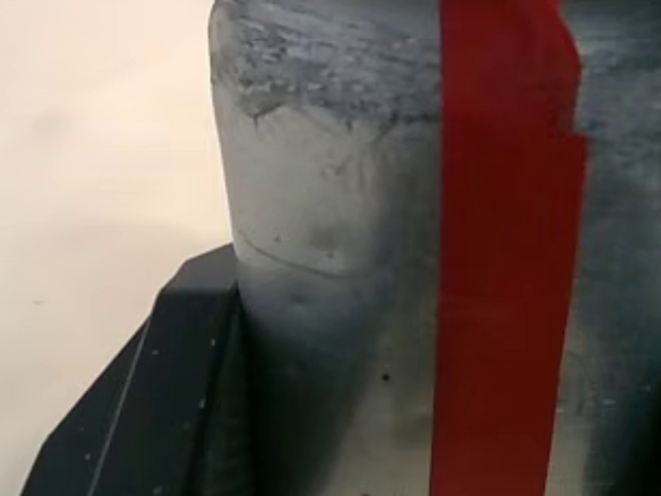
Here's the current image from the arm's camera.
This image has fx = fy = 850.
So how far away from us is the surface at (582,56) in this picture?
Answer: 5.7cm
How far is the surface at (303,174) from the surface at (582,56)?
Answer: 2.2cm
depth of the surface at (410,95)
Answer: 5.8cm
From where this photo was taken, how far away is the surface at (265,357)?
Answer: 7.4cm
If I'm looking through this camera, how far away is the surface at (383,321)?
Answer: 6.5cm
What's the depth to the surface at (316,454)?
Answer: 7.4cm
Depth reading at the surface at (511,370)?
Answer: 6.4cm
